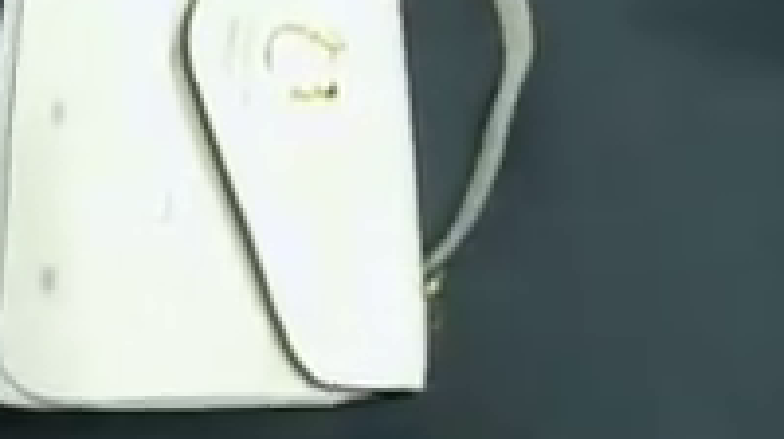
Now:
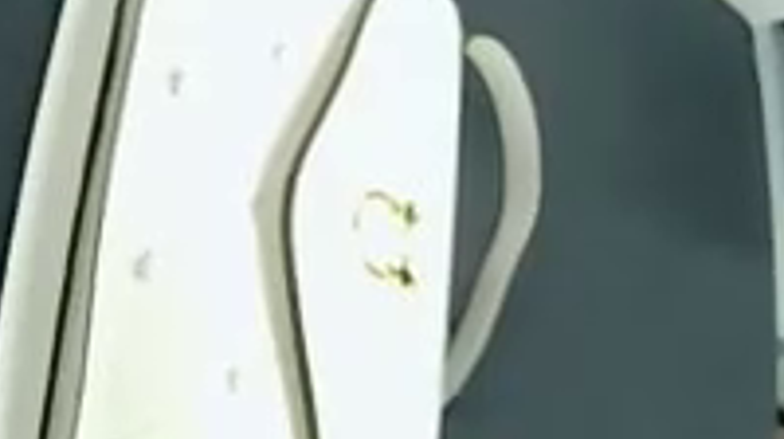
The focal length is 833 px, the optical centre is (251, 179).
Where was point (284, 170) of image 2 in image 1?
[182, 19]
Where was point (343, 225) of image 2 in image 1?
[253, 58]
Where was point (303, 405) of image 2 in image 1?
[242, 227]
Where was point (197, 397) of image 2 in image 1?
[125, 224]
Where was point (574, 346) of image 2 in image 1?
[623, 188]
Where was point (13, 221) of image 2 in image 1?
out of view
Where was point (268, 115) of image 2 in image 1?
out of view
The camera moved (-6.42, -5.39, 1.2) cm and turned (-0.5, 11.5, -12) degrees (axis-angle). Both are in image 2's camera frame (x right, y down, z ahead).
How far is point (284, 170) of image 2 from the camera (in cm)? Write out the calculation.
Match in image 1: (182, 19)
Lens distortion: small
With the camera's turn undone = (182, 19) rotated by (0.5, -11.5, 12) degrees = (47, -23)
Parallax in x = 47 - 284 = -237 px
Pixels from centre = 47 - 251 = -204 px
Depth = (focal length * move right - pixels from centre * move ahead) / parallax = (833 * (-6.42) - (-204) * 1.2) / (-237) = (-5347.86 - (-244.8)) / (-237) = -5103.06 / (-237) = 21.5 cm
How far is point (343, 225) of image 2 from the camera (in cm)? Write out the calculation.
Match in image 1: (253, 58)
Lens distortion: small
With the camera's turn undone = (253, 58) rotated by (0.5, -11.5, 12) degrees = (111, 34)
Parallax in x = 111 - 343 = -232 px
Pixels from centre = 111 - 251 = -140 px
Depth = (focal length * move right - pixels from centre * move ahead) / parallax = (833 * (-6.42) - (-140) * 1.2) / (-232) = (-5347.86 - (-168)) / (-232) = -5179.86 / (-232) = 22.3 cm
